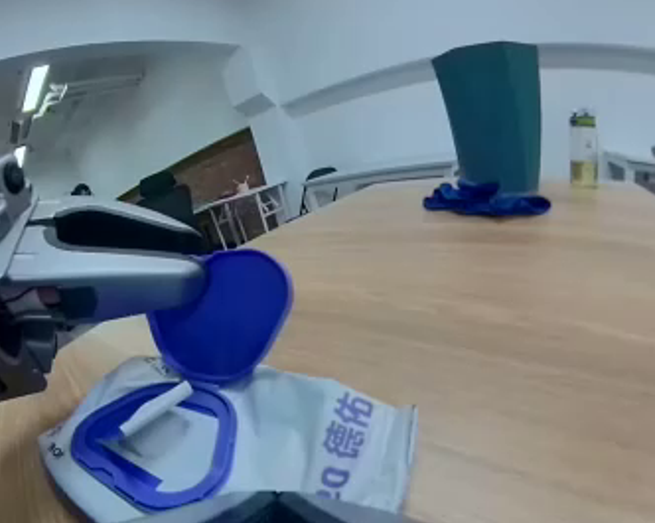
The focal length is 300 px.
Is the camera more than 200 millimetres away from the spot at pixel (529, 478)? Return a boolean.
false
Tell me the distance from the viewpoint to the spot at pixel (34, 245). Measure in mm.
about 110 millimetres
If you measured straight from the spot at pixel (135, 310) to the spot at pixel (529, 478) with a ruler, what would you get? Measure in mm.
about 201 millimetres
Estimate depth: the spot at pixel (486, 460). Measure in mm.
about 102 millimetres
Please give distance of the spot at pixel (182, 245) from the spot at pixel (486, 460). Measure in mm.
about 200 millimetres
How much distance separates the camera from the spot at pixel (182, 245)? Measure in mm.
about 176 millimetres
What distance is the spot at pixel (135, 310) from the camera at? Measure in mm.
about 135 millimetres
